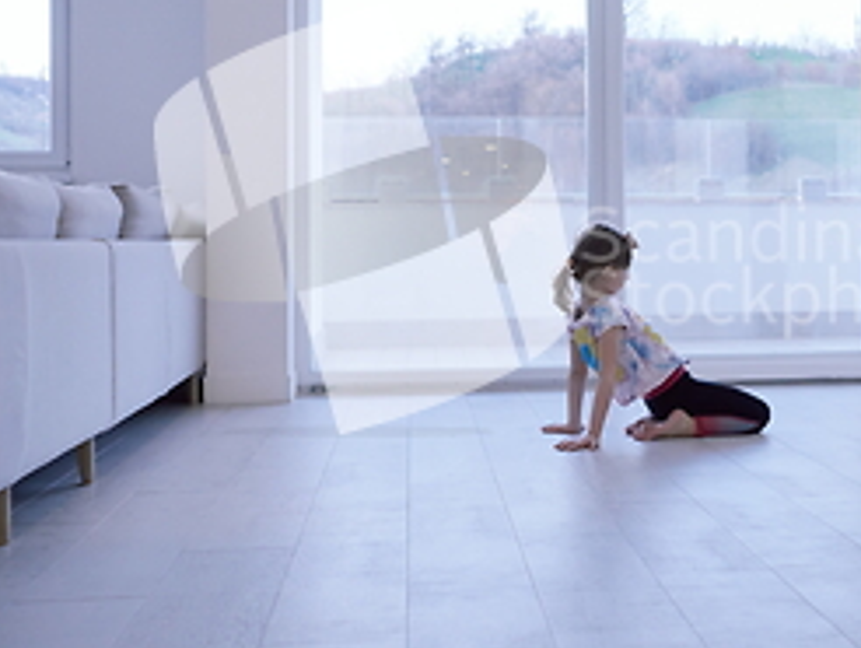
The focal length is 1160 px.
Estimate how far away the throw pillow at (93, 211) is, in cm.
302.5
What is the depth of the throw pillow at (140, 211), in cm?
359.2
